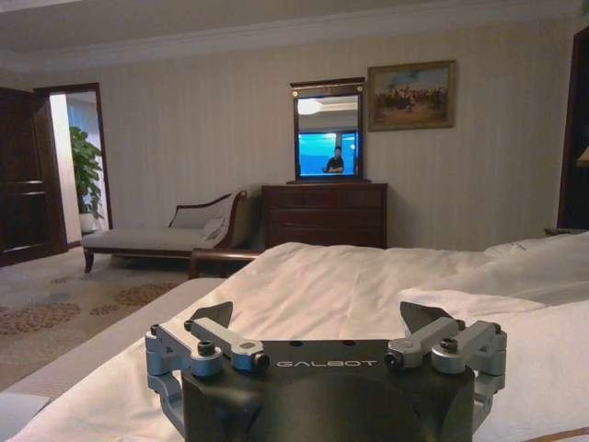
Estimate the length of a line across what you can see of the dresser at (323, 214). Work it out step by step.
Physical size ≈ 111.0 cm
Opposite edges: (263, 214), (386, 214)
Size in the image = 386 − 263 = 123 px
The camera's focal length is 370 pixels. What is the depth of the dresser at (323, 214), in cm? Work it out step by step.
Distance = focal length × physical size ÷ size in the image = 370 × 111.0 ÷ 123 = 333.9 cm
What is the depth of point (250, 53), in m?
3.698
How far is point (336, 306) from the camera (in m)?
1.044
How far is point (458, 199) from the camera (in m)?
3.469
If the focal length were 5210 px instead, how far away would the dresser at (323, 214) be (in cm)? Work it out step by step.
Distance = focal length × physical size ÷ size in the image = 5210 × 111.0 ÷ 123 = 4701.7 cm
